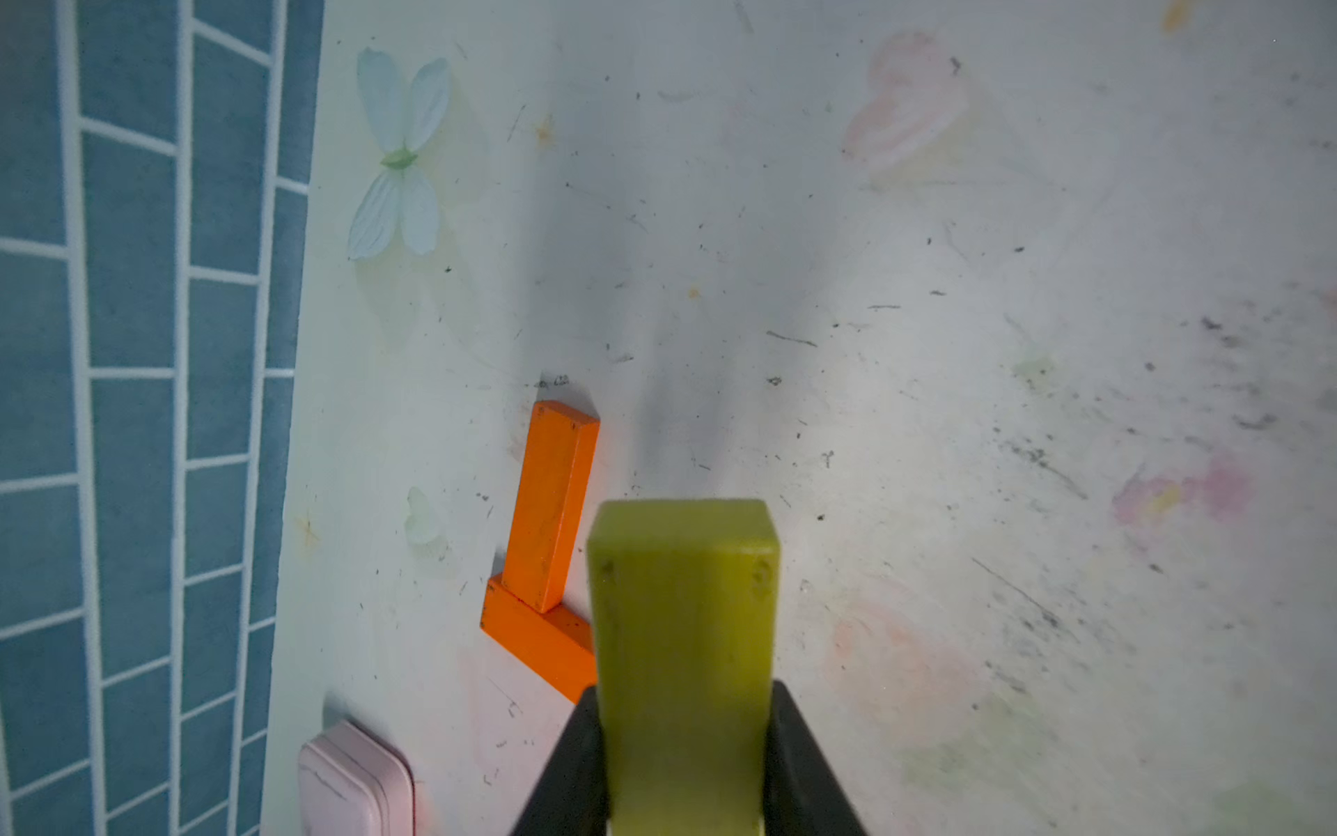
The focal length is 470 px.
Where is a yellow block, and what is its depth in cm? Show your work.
Position in the image: (684, 561)
Opposite edges: (597, 668), (771, 668)
Size in pixels = 771 - 597 = 174 px
True size ≈ 2.8 cm
Depth = focal length · true size / size in pixels = 470 · 2.8 / 174 = 7.6 cm
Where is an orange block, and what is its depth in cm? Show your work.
Position in the image: (550, 639)
Opposite edges: (520, 659), (562, 605)
Size in pixels = √((562 - 520)² + (659 - 605)²) = 68 px
True size ≈ 3.3 cm
Depth = focal length · true size / size in pixels = 470 · 3.3 / 68 = 22.8 cm
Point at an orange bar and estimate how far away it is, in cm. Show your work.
Position in the image: (564, 430)
Opposite edges: (530, 606), (568, 406)
Size in pixels = √((568 - 530)² + (606 - 406)²) = 204 px
True size ≈ 9.4 cm
Depth = focal length · true size / size in pixels = 470 · 9.4 / 204 = 21.7 cm
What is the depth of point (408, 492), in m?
0.29
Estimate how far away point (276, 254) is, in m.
0.32
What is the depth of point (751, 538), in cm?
7.1
